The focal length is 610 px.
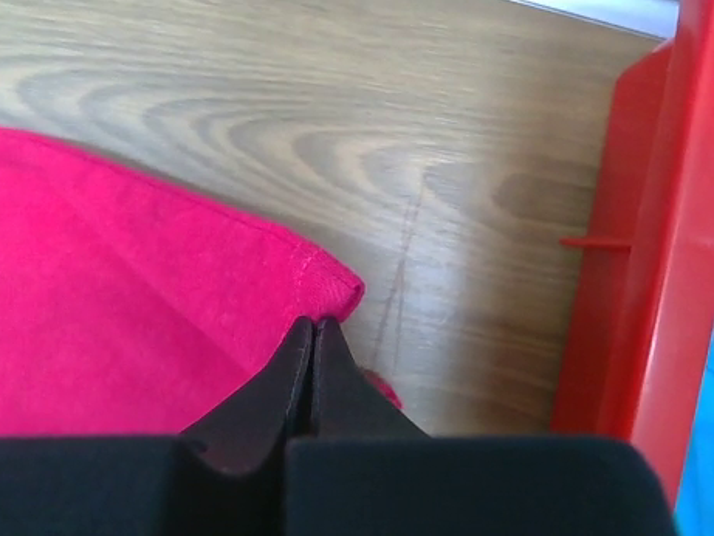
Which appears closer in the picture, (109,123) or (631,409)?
(631,409)

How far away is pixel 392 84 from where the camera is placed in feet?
0.62

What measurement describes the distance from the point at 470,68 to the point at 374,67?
0.03 meters

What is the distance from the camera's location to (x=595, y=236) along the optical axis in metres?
0.19

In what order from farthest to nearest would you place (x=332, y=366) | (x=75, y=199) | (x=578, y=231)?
(x=578, y=231) > (x=75, y=199) > (x=332, y=366)

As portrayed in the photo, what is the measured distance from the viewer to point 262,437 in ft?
0.26

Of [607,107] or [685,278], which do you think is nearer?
[685,278]

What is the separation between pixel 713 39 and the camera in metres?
0.12

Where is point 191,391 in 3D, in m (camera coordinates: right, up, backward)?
(-0.050, -0.037, -0.183)

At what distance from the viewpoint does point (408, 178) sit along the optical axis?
0.630ft

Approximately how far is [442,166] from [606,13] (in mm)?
73

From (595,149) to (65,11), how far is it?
0.564 feet

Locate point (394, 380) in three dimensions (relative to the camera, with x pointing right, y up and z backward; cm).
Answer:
(1.2, -3.6, -19.5)

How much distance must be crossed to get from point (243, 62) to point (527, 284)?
114mm

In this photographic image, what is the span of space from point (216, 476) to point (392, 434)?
1.65 inches

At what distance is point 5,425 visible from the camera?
18.2 centimetres

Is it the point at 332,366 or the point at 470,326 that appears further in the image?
the point at 470,326

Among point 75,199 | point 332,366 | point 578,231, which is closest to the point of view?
point 332,366

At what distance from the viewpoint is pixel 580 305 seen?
0.19 m

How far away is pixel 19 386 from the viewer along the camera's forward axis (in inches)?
7.15

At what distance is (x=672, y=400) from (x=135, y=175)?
15.0 cm

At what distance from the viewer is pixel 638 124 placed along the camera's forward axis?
0.17 m

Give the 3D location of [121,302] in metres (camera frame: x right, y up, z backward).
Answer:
(-0.071, -0.010, -0.180)
